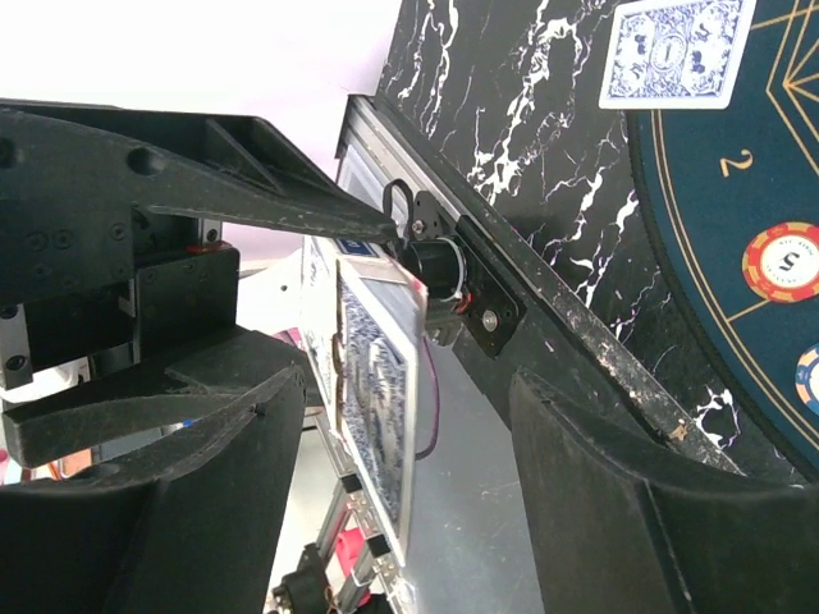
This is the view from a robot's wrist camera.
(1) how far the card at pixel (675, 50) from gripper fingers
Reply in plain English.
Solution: Straight-line range from the fingertips to the card at pixel (675, 50): 285 mm.
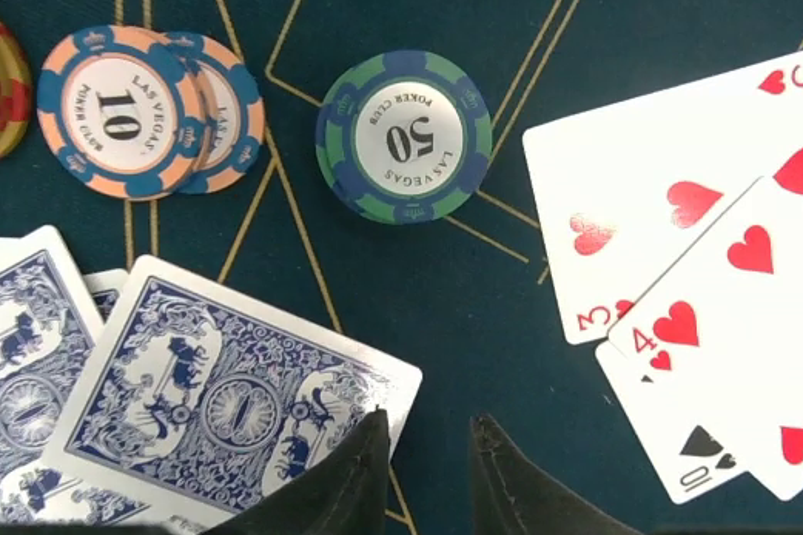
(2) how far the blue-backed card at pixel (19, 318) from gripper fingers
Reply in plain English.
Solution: Straight-line range from the fingertips to the blue-backed card at pixel (19, 318): 124 mm.
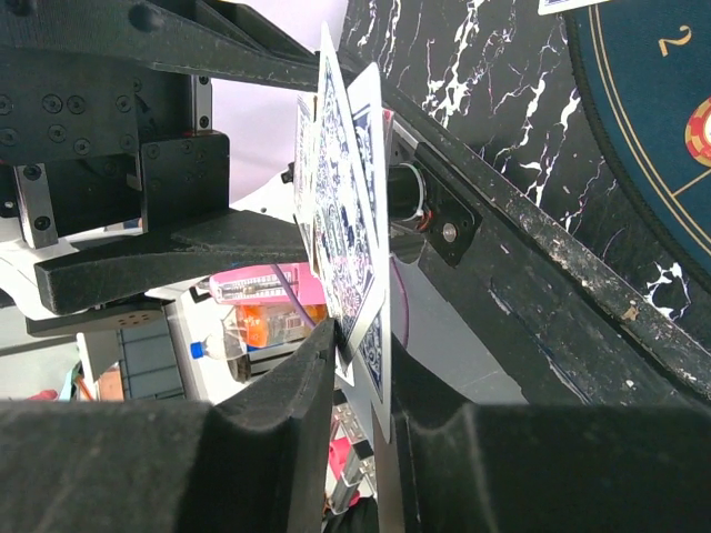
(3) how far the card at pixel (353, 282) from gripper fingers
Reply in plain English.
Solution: Straight-line range from the fingertips to the card at pixel (353, 282): 38 mm.
